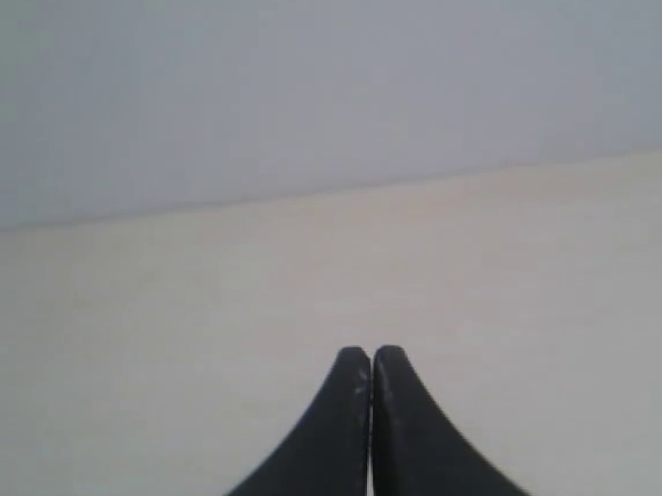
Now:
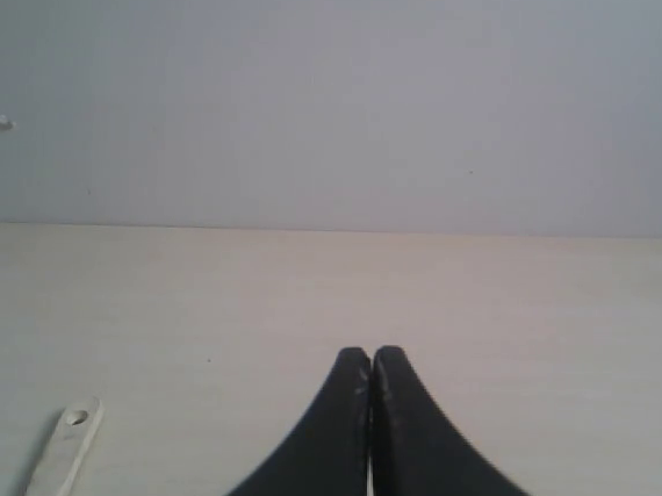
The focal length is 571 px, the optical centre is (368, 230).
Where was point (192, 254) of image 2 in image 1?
[198, 268]
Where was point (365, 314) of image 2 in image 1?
[447, 363]
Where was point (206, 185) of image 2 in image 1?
[190, 158]
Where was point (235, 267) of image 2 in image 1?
[257, 287]
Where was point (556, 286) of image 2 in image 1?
out of view
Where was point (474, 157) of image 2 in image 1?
[575, 62]
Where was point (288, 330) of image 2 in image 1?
hidden
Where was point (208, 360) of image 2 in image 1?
hidden
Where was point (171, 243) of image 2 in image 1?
[169, 247]
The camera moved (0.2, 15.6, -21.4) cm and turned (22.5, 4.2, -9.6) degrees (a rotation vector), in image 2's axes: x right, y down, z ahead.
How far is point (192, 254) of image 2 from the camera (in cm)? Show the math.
In image 1: (198, 268)
Lens distortion: small
Without the rotation = (198, 268) rotated by (-22.5, -4.2, 9.6) degrees = (106, 477)
Shift in y = 477 − 254 = 223 px
Pixels from centre = 477 − 230 = 247 px
Depth = (focal length × move down − pixels from centre × move ahead) ÷ shift = (571 × 15.6 − 247 × (-21.4)) ÷ 223 = (8907.6 − (-5285.8)) ÷ 223 = 14193.4 ÷ 223 = 63.6 cm
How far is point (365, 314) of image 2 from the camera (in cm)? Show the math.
In image 1: (447, 363)
Lens distortion: small
Without the rotation = (447, 363) rotated by (-22.5, -4.2, 9.6) degrees = (367, 647)
Shift in y = 647 − 314 = 333 px
Pixels from centre = 647 − 230 = 417 px
Depth = (focal length × move down − pixels from centre × move ahead) ÷ shift = (571 × 15.6 − 417 × (-21.4)) ÷ 333 = (8907.6 − (-8923.8)) ÷ 333 = 17831.4 ÷ 333 = 53.5 cm
